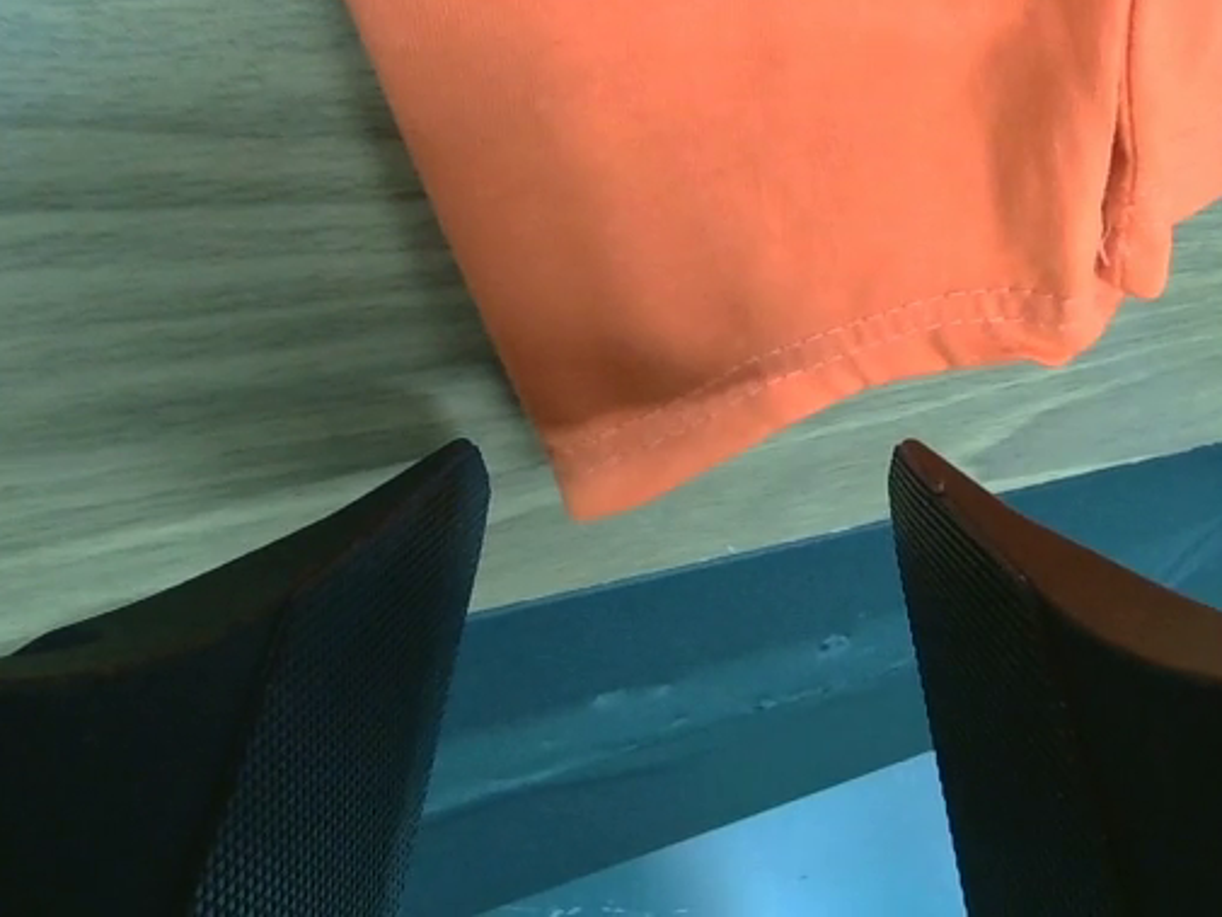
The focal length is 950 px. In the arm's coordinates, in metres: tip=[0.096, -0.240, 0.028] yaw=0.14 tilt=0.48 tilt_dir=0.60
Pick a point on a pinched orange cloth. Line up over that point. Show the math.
Pinched orange cloth: at (814, 81)
Where the gripper would land: (658, 410)
Gap right in the picture ≈ 0.029 m
Gap up in the picture ≈ 0.050 m
Picture right, in the arm's axes = (cos(yaw), sin(yaw)) = (cos(0.14), sin(0.14)) = (0.990, 0.140)
Picture up, in the arm's axes = (-sin(yaw), cos(yaw)) = (-0.140, 0.990)
Move = gap right * picture right + gap up * picture up = 0.029 * (0.990, 0.140) + 0.050 * (-0.140, 0.990) = (0.022, 0.054) m
New position = tip + move = (0.096, -0.240) + (0.022, 0.054) = (0.118, -0.186) m
Distance to move = sqrt(0.022^2 + 0.054^2) = 0.058 m
Lined up before moving (within 0.02 m)? 0.058 >= 0.02, so no
